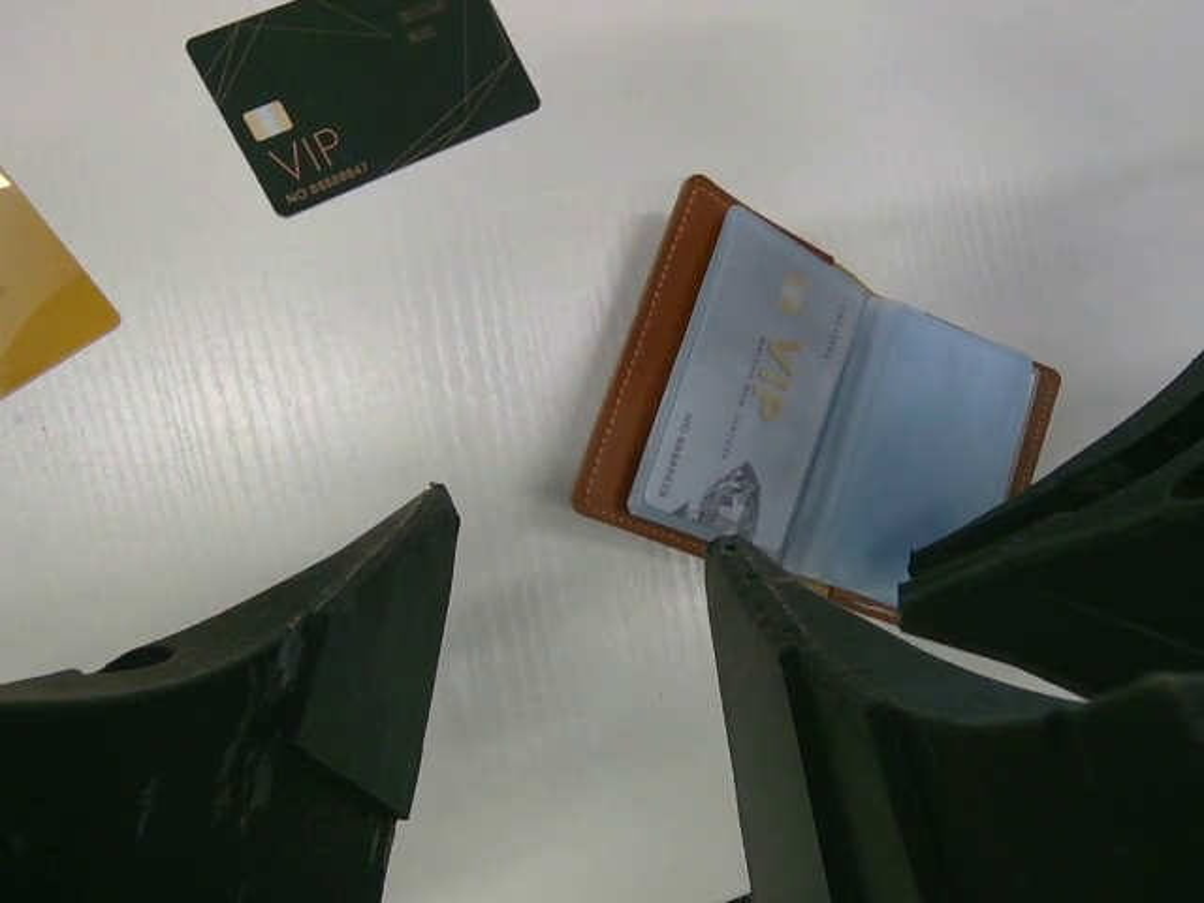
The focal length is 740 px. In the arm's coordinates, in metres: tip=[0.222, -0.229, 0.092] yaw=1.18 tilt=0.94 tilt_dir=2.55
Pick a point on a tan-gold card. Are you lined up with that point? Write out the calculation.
Tan-gold card: at (57, 311)
Going straight down, the gripper lands at: (521, 531)
Offset right in the image ≈ -0.123 m
Offset up in the image ≈ 0.061 m
Image right, in the arm's axes = (cos(yaw), sin(yaw)) = (cos(1.18), sin(1.18)) = (0.381, 0.925)
Image up, in the arm's axes = (-sin(yaw), cos(yaw)) = (-0.925, 0.381)
Move = offset right × image right + offset up × image up = -0.123 × (0.381, 0.925) + 0.061 × (-0.925, 0.381) = (-0.103, -0.091) m
Target = tip + move = (0.222, -0.229) + (-0.103, -0.091) = (0.119, -0.320) m
Distance to move = √((-0.103)² + (-0.091)²) = 0.137 m
Lined up (within 0.02 m)? 0.137 ≥ 0.02, so no
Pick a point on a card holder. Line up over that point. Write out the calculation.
Card holder: at (691, 234)
Going straight down, the gripper lands at: (521, 531)
Offset right in the image ≈ 0.046 m
Offset up in the image ≈ 0.086 m
Image right, in the arm's axes = (cos(yaw), sin(yaw)) = (cos(1.18), sin(1.18)) = (0.381, 0.925)
Image up, in the arm's axes = (-sin(yaw), cos(yaw)) = (-0.925, 0.381)
Move = offset right × image right + offset up × image up = 0.046 × (0.381, 0.925) + 0.086 × (-0.925, 0.381) = (-0.062, 0.075) m
Target = tip + move = (0.222, -0.229) + (-0.062, 0.075) = (0.160, -0.154) m
Distance to move = √((-0.062)² + 0.075²) = 0.097 m
Lined up already (within 0.02 m)? 0.097 ≥ 0.02, so no
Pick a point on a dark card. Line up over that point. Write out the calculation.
Dark card: at (335, 95)
Going straight down, the gripper lands at: (521, 531)
Offset right in the image ≈ -0.054 m
Offset up in the image ≈ 0.126 m
Image right, in the arm's axes = (cos(yaw), sin(yaw)) = (cos(1.18), sin(1.18)) = (0.381, 0.925)
Image up, in the arm's axes = (-sin(yaw), cos(yaw)) = (-0.925, 0.381)
Move = offset right × image right + offset up × image up = -0.054 × (0.381, 0.925) + 0.126 × (-0.925, 0.381) = (-0.137, -0.002) m
Target = tip + move = (0.222, -0.229) + (-0.137, -0.002) = (0.085, -0.231) m
Distance to move = √((-0.137)² + (-0.002)²) = 0.137 m
Lined up already (within 0.02 m)? 0.137 ≥ 0.02, so no
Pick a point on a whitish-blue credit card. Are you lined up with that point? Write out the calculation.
Whitish-blue credit card: at (776, 318)
Going straight down, the gripper lands at: (521, 531)
Offset right in the image ≈ 0.075 m
Offset up in the image ≈ 0.064 m
Image right, in the arm's axes = (cos(yaw), sin(yaw)) = (cos(1.18), sin(1.18)) = (0.381, 0.925)
Image up, in the arm's axes = (-sin(yaw), cos(yaw)) = (-0.925, 0.381)
Move = offset right × image right + offset up × image up = 0.075 × (0.381, 0.925) + 0.064 × (-0.925, 0.381) = (-0.031, 0.094) m
Target = tip + move = (0.222, -0.229) + (-0.031, 0.094) = (0.191, -0.135) m
Distance to move = √((-0.031)² + 0.094²) = 0.099 m
Lined up (within 0.02 m)? 0.099 ≥ 0.02, so no
